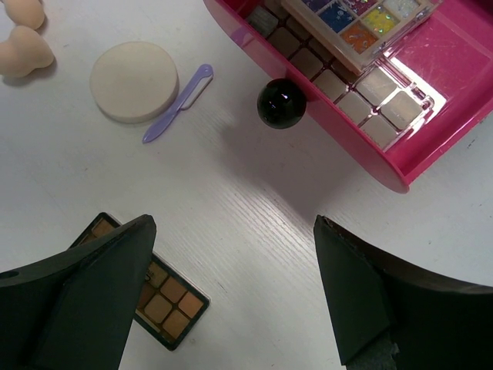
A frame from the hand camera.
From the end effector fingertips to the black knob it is 78 mm.
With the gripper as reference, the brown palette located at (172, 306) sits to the left.
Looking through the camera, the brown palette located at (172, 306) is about 262 mm away.
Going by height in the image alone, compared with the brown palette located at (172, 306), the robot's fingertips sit higher.
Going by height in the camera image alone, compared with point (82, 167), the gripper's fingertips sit lower.
